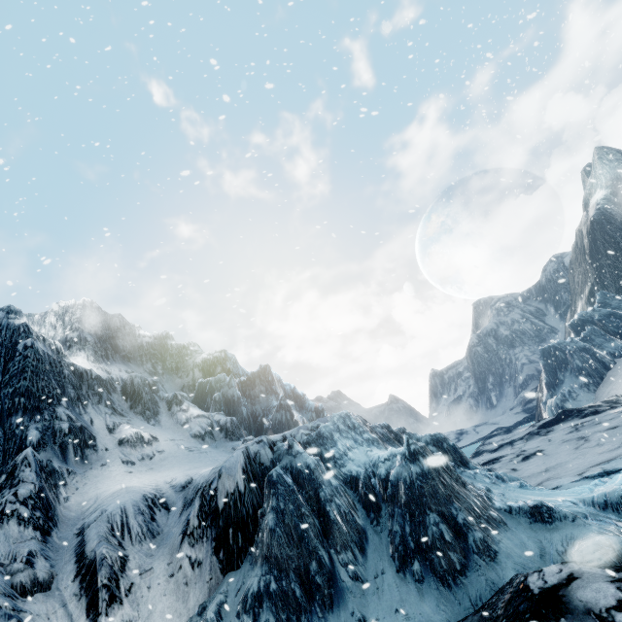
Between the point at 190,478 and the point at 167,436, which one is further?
the point at 167,436

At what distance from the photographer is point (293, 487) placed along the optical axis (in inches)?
341

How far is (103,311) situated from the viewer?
36.1m

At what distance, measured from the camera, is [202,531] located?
863cm

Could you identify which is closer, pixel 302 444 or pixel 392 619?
pixel 392 619

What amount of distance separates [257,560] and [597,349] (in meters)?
43.8

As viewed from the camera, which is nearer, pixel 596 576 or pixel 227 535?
pixel 596 576

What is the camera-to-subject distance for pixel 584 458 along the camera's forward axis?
13914 millimetres

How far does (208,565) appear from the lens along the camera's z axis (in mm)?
8031

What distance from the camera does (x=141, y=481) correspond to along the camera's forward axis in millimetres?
13938

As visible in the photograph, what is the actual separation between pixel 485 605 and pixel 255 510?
232 inches

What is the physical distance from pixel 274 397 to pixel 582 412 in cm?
2457

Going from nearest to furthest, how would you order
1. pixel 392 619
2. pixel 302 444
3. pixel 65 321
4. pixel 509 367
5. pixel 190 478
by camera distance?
pixel 392 619, pixel 302 444, pixel 190 478, pixel 65 321, pixel 509 367

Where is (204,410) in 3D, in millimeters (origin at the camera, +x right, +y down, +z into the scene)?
(-9234, 8643, 26984)

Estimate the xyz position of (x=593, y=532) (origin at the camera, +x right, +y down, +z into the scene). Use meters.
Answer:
(5.54, 4.34, 6.11)

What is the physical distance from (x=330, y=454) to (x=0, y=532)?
9168 millimetres

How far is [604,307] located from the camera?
132 ft

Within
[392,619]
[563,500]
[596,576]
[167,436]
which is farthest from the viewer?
[167,436]

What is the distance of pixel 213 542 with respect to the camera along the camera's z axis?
27.5ft

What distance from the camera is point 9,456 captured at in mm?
13859

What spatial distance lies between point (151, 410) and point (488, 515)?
890 inches

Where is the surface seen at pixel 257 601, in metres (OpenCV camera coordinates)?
(-1.19, 6.39, 6.85)

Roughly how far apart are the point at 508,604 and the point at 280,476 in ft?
19.6
